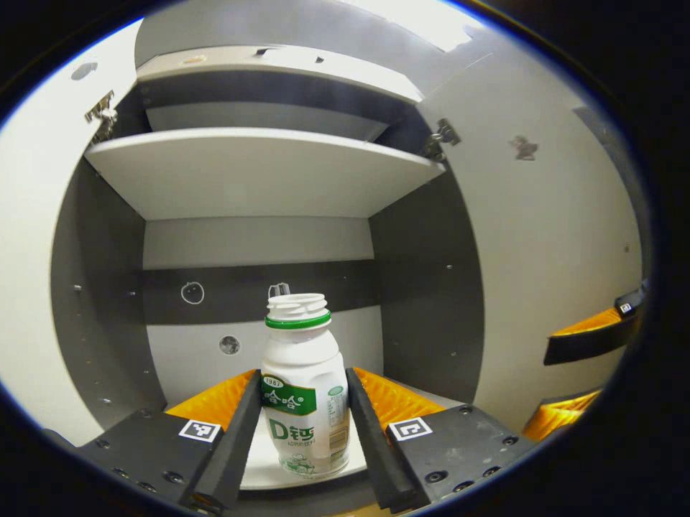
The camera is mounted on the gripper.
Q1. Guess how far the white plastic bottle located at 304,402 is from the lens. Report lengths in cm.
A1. Around 10.7 cm.

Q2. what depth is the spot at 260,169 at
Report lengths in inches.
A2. Around 10.6 in.

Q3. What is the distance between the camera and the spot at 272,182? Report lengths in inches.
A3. Around 12.2 in.

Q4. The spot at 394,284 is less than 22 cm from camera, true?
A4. No.

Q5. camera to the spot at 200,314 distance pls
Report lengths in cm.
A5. Around 35.1 cm.

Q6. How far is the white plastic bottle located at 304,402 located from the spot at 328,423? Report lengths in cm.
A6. Around 3.0 cm.

